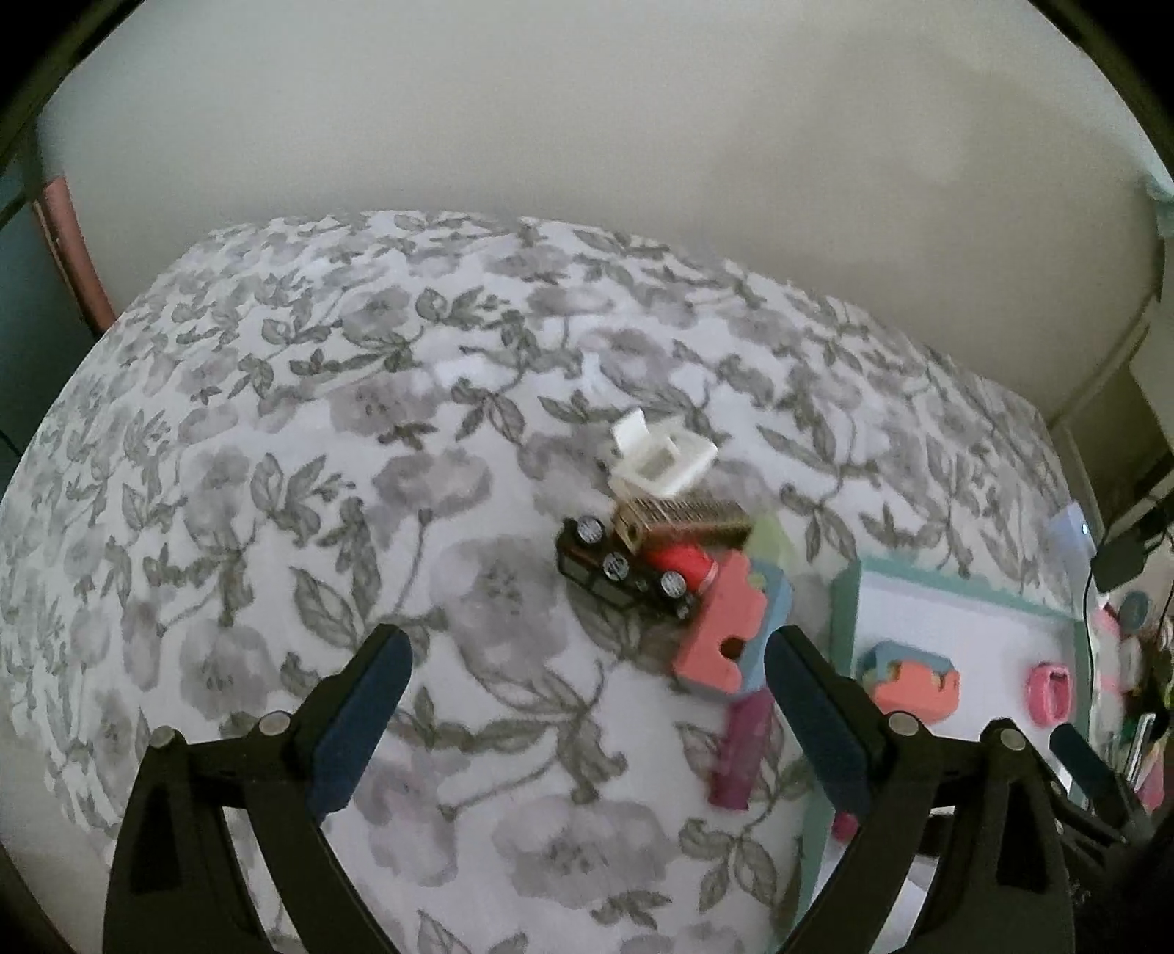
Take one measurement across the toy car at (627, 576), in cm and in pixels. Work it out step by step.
True span ≈ 6.9 cm
Edge pixels: (560, 532), (689, 618)
Apparent span = √((689 - 560)² + (618 - 532)²) = 155 px
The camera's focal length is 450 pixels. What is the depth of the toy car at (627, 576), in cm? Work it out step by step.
Depth = focal length × true span / apparent span = 450 × 6.9 / 155 = 20.0 cm
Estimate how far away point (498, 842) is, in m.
0.155
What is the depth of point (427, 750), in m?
0.173
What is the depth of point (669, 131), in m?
0.326
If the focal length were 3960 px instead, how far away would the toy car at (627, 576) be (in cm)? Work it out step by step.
Depth = focal length × true span / apparent span = 3960 × 6.9 / 155 = 176.3 cm
